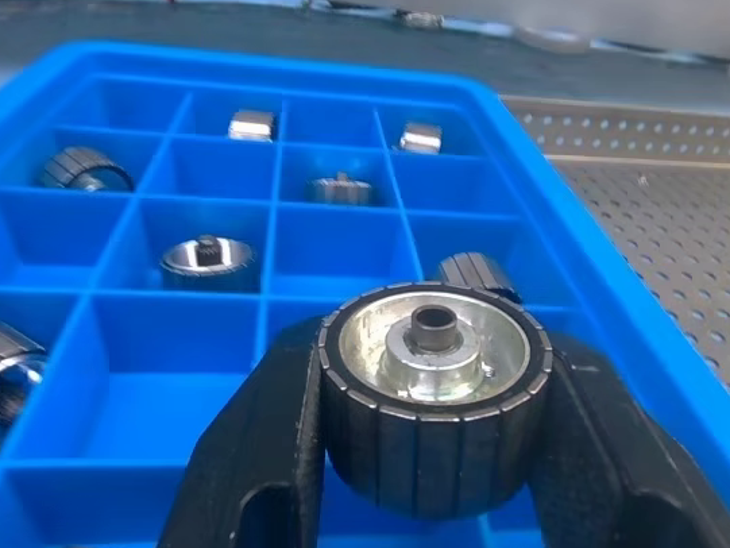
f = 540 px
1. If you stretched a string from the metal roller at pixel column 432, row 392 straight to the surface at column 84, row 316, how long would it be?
The real-world distance between the metal roller at pixel column 432, row 392 and the surface at column 84, row 316 is approximately 12cm.
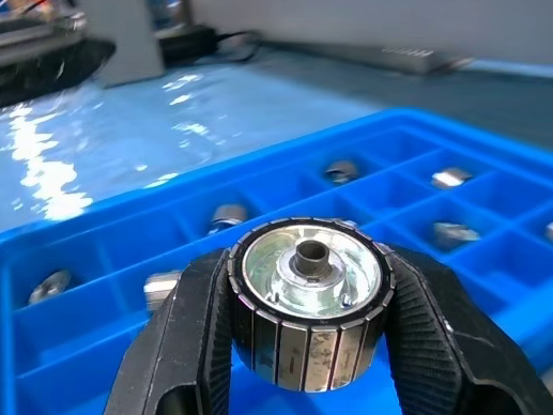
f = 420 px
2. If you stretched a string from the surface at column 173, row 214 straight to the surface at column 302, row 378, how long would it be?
The real-world distance between the surface at column 173, row 214 and the surface at column 302, row 378 is approximately 21cm.
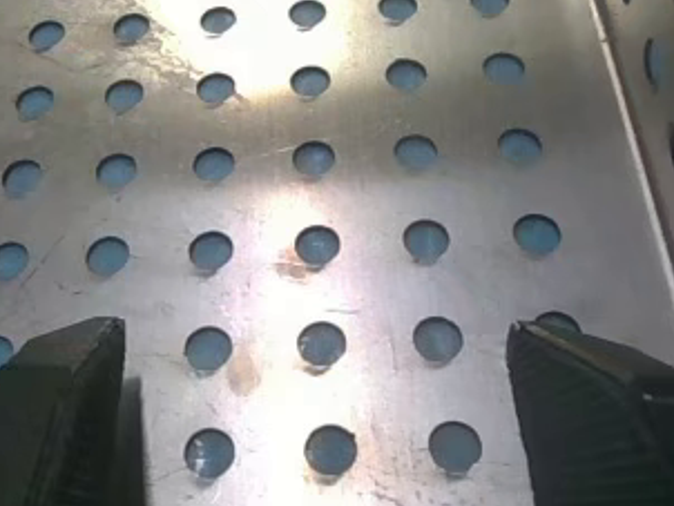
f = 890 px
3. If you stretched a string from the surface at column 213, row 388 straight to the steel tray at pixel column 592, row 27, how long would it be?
The real-world distance between the surface at column 213, row 388 and the steel tray at pixel column 592, row 27 is approximately 9cm.
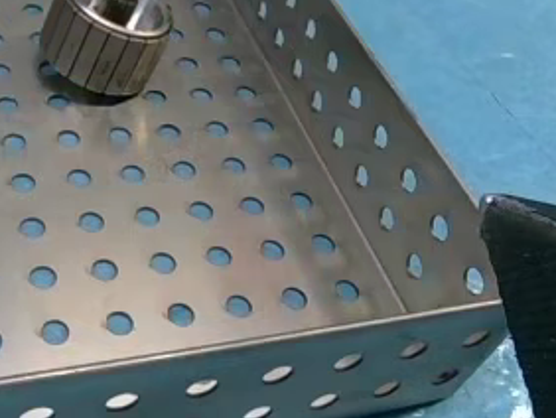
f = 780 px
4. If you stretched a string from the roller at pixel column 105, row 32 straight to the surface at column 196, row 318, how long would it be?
The real-world distance between the roller at pixel column 105, row 32 and the surface at column 196, row 318 is approximately 8cm.
